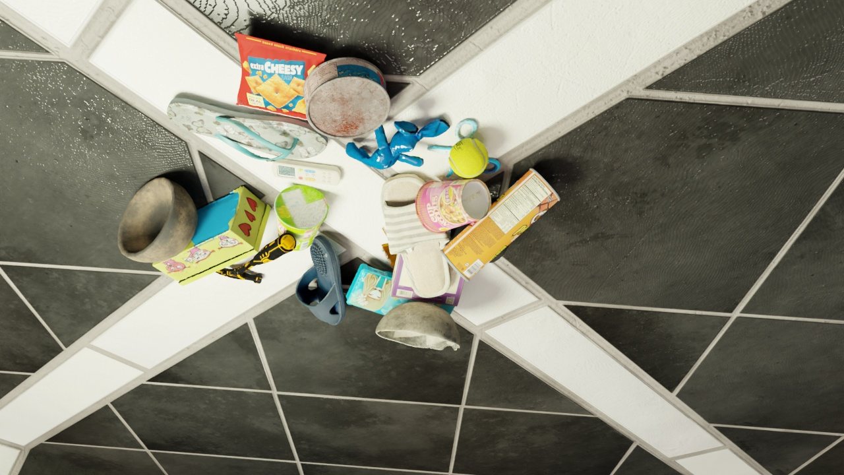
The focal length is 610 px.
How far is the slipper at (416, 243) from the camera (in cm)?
114.7
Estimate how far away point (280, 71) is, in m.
0.917
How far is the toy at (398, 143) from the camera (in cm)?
99.7
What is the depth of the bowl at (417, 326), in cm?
124.8
